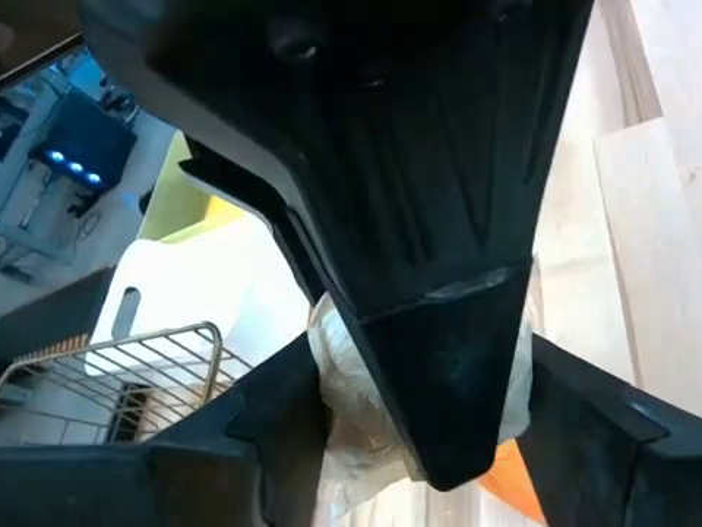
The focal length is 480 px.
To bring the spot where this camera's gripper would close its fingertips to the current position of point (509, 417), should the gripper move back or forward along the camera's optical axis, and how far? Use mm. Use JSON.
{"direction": "back", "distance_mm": 24}

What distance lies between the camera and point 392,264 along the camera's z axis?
59 mm

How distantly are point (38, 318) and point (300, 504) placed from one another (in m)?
3.659

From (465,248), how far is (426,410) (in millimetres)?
25

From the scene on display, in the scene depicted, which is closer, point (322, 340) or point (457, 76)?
point (457, 76)

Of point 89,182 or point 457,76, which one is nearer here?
point 457,76

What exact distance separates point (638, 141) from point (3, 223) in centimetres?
398.1

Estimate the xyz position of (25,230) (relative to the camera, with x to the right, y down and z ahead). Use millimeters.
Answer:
(-2366, -238, 3537)

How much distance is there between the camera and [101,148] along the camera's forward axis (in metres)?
3.471

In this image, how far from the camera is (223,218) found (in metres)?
0.448

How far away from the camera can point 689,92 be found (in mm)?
286

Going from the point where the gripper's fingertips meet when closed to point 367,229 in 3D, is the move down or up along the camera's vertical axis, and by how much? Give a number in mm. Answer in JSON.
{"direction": "up", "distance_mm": 24}

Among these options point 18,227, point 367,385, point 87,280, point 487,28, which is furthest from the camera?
point 18,227

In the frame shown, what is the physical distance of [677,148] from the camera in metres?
0.275

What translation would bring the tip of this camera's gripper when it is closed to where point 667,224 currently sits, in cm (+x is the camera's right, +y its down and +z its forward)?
(16.5, -4.2, 15.1)

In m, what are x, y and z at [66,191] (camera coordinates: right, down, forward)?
(-2.162, -0.550, 3.692)

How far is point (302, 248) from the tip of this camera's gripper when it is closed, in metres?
0.035

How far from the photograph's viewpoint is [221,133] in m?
0.053

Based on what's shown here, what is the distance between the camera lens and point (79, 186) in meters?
3.670

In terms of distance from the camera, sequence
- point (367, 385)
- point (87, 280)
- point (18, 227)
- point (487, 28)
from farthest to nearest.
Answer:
point (18, 227) > point (87, 280) > point (367, 385) > point (487, 28)

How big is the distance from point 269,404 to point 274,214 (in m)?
0.053

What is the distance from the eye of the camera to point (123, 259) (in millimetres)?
481

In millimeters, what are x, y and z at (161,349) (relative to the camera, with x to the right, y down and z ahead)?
(-140, 64, 356)

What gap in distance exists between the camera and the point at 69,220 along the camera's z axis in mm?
3712

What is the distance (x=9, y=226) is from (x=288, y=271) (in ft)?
12.219

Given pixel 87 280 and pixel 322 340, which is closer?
pixel 322 340
